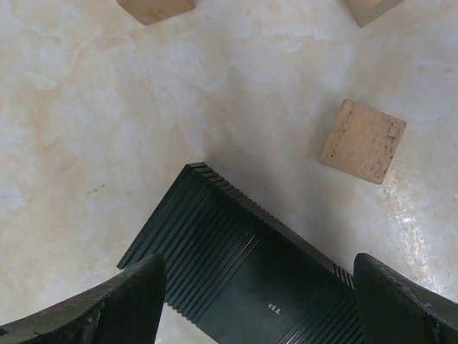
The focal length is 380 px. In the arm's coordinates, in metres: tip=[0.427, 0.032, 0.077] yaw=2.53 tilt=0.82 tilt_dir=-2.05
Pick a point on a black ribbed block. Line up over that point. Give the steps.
Black ribbed block: pixel (260, 290)
Where the gripper would land: (270, 248)
Error right in the image ≈ -0.004 m
Error up in the image ≈ -0.021 m
Image right, in the arm's axes = (cos(yaw), sin(yaw)) = (cos(2.53), sin(2.53)) = (-0.819, 0.574)
Image up, in the arm's axes = (-sin(yaw), cos(yaw)) = (-0.574, -0.819)
Move = error right · image right + error up · image up = -0.004 · (-0.819, 0.574) + (-0.021) · (-0.574, -0.819) = (0.015, 0.015) m
Target = tip + move = (0.427, 0.032) + (0.015, 0.015) = (0.442, 0.047) m
Length of the move = √(0.015² + 0.015²) = 0.021 m
Lined up before moving (within 0.02 m)? 0.021 ≥ 0.02, so no
